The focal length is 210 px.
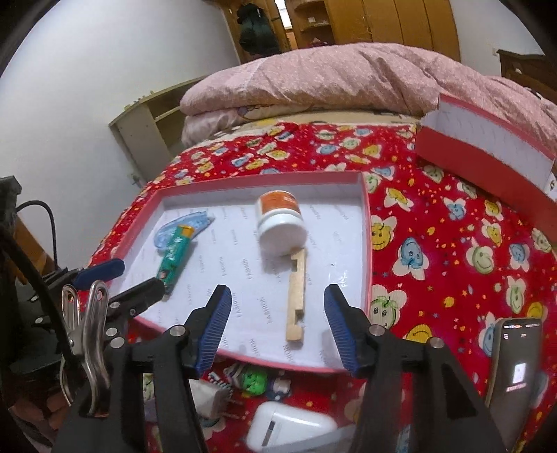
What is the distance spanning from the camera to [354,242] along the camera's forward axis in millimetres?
180

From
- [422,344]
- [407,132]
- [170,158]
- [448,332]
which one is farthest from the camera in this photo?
[170,158]

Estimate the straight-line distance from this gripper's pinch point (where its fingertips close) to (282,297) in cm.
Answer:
3.9

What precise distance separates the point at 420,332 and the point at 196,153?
0.539 m

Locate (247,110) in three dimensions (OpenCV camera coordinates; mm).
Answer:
(-100, -392, 596)

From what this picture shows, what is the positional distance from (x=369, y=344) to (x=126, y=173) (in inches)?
64.04

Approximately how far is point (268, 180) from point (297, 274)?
11.2 centimetres

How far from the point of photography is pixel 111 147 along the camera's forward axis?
3.330ft

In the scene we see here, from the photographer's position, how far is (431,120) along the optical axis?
253mm

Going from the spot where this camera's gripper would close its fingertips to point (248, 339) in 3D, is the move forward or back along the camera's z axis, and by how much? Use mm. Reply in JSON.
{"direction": "forward", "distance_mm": 21}

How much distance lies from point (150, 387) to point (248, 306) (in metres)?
0.129

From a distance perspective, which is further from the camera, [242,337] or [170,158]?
[170,158]

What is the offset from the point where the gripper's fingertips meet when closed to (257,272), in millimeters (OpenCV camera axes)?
(-20, -3, 57)

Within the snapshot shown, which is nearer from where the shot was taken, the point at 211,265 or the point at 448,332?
the point at 448,332

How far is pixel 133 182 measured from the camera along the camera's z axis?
48.92 inches

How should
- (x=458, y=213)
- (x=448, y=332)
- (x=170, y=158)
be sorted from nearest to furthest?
(x=448, y=332), (x=458, y=213), (x=170, y=158)

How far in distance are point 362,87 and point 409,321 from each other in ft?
1.866

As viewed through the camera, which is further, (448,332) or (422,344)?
(448,332)

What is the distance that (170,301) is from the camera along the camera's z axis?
0.189 meters

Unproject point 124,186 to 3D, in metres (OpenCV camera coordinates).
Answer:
(-1.067, -0.331, 1.171)

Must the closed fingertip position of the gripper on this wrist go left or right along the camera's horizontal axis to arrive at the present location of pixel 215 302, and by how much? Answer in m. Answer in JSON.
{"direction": "left", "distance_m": 0.033}

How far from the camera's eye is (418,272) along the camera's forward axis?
0.143m

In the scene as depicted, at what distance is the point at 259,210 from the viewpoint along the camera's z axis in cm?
17.8

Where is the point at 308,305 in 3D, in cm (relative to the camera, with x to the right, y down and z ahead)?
(2.2, 5.4, 15.6)

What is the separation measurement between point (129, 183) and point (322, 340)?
158.7 centimetres

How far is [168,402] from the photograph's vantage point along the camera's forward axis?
0.041 meters

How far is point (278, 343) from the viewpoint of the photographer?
143 mm
